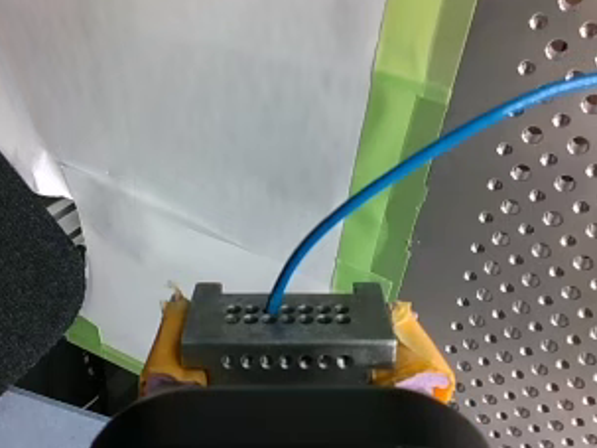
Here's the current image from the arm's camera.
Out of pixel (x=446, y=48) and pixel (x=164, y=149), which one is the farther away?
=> pixel (x=164, y=149)
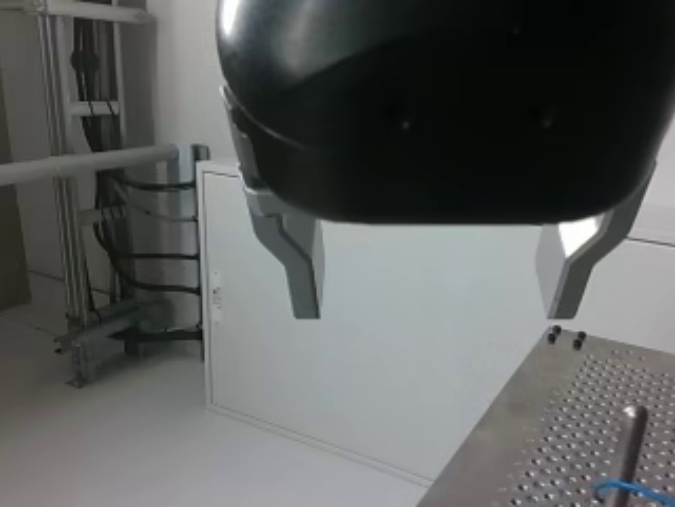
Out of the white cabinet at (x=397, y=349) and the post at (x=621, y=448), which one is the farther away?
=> white cabinet
